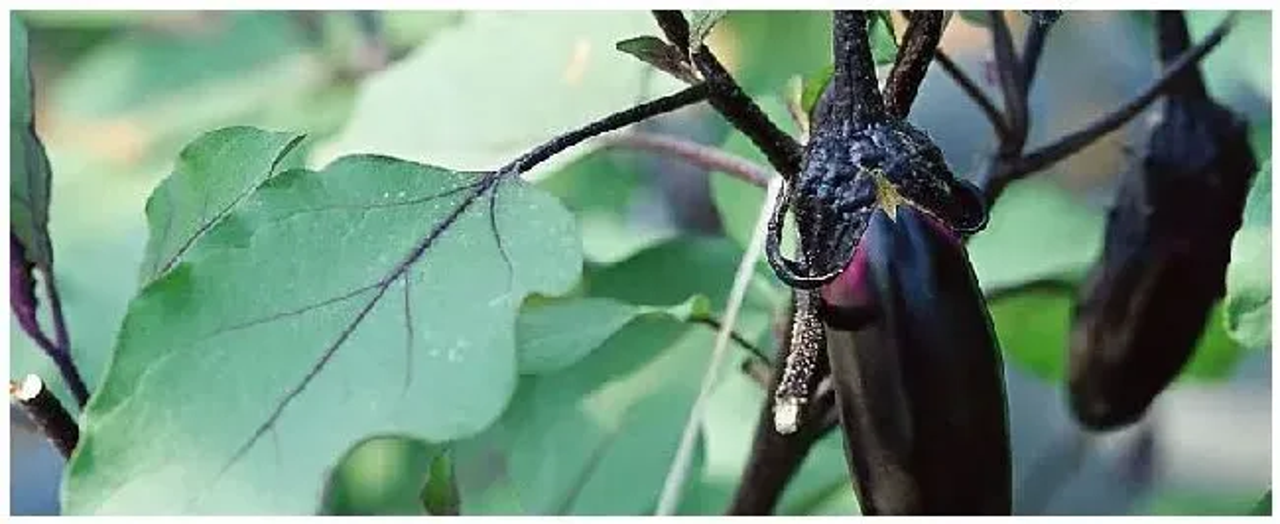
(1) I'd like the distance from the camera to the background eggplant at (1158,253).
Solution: 43.1 inches.
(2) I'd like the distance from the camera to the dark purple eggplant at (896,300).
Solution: 33.3 inches.
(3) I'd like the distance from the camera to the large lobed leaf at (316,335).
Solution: 32.9 inches.
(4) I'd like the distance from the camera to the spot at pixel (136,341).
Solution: 32.9 inches.
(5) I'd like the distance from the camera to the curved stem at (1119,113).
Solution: 41.5 inches.
